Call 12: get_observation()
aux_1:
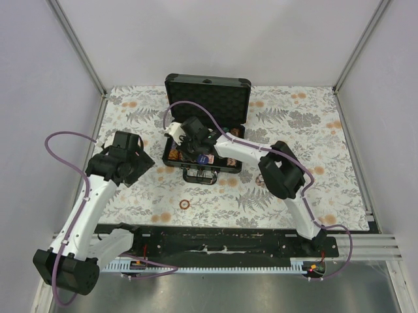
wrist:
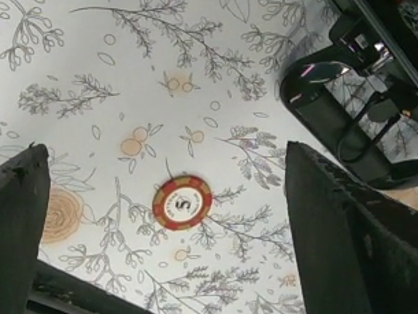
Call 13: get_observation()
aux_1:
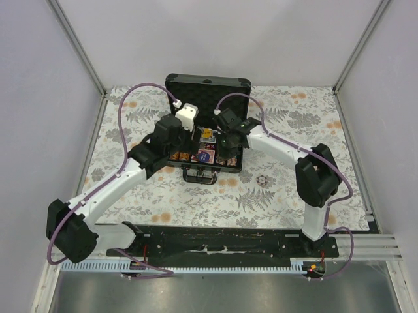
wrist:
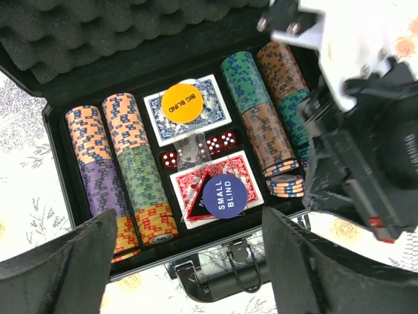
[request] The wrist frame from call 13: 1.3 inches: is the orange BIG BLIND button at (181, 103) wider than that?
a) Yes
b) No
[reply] a
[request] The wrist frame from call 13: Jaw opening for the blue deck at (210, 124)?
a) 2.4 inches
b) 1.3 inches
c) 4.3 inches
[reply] a
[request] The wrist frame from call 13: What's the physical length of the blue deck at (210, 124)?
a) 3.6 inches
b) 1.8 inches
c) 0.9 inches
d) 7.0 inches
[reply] a
